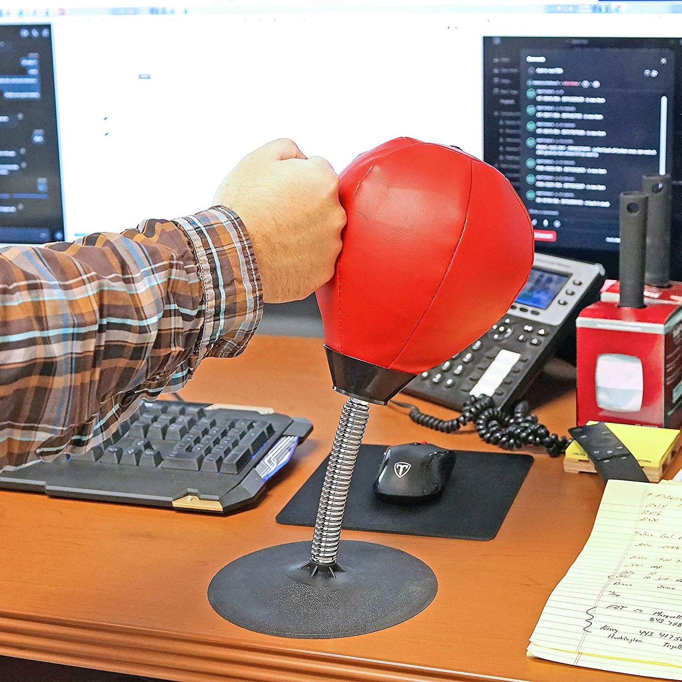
The bigger of the two, the metal coil spring near (337, 481) or the desktop punching bag near (372, 349), is the desktop punching bag.
Between the office desk phone near (516, 338) and the desktop punching bag near (372, 349), the object deeper in the scene is the office desk phone.
The camera is separated from the coiled phone cord near (496, 425) by 51.8 inches.
